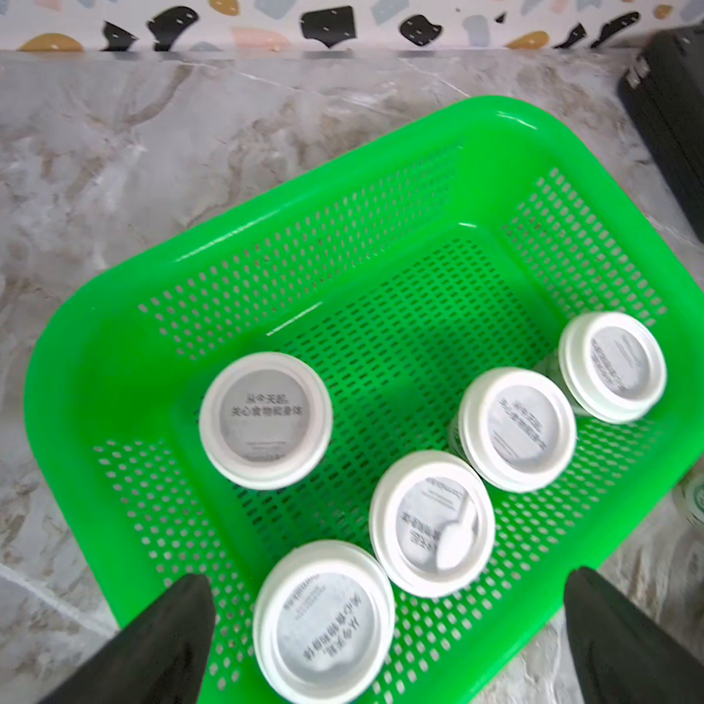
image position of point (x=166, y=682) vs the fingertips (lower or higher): Lower.
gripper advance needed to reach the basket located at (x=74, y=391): 11 cm.
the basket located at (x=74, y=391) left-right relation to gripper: Left.
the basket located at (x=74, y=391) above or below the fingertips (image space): Above.
